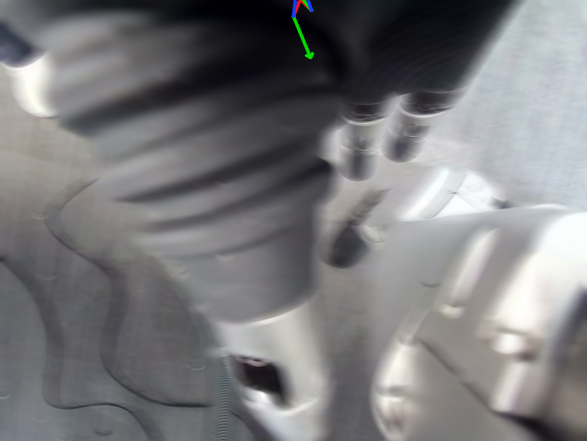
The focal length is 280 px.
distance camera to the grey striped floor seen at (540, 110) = 52.4 centimetres
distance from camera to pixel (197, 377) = 65.9 centimetres
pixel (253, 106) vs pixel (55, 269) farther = pixel (55, 269)
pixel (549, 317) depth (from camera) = 9.0 centimetres
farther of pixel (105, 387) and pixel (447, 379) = pixel (105, 387)
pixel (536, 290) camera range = 9.3 centimetres
